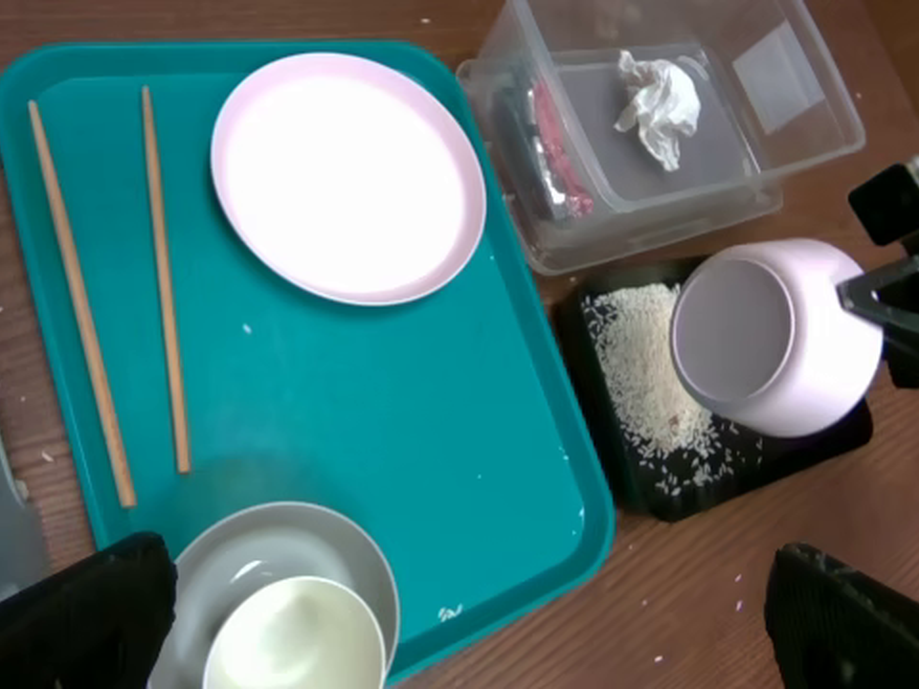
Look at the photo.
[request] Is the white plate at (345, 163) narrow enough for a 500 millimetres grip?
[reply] yes
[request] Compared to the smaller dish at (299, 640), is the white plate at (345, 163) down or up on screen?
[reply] up
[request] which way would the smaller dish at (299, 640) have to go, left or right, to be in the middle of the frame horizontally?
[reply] right
